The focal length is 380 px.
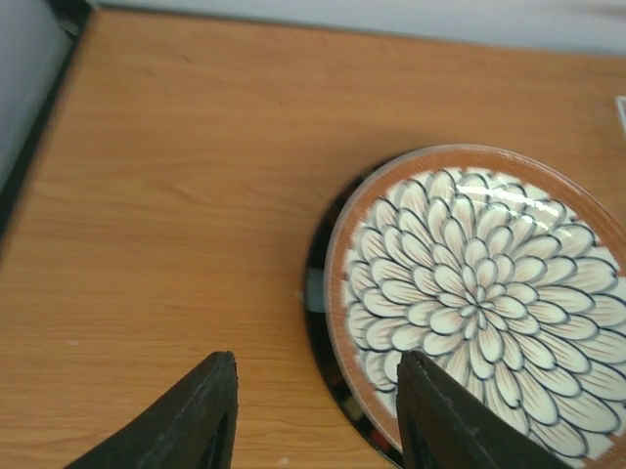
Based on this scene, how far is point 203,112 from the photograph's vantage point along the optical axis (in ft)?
1.134

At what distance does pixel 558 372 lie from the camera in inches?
9.17

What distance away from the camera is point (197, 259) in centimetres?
28.9

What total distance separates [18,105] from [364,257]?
14.54 inches

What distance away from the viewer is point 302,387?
0.844ft

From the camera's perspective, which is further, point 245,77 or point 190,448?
point 245,77

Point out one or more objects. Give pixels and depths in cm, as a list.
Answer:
- dark-rimmed plate [323,322]: 21.3 cm

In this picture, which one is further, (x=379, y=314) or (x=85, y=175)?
(x=85, y=175)

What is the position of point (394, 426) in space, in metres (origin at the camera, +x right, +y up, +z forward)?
(0.043, -0.097, 0.193)

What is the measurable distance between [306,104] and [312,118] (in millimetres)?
18

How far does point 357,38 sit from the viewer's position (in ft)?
1.307

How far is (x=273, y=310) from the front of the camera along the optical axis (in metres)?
0.277

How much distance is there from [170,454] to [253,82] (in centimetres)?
35.7

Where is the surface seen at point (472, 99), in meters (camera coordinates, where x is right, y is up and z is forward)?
(0.161, 0.135, 0.375)

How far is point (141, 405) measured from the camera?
246 millimetres

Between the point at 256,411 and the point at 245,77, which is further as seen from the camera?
the point at 245,77

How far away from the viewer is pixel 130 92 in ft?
1.145

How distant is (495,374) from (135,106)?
1.166 feet
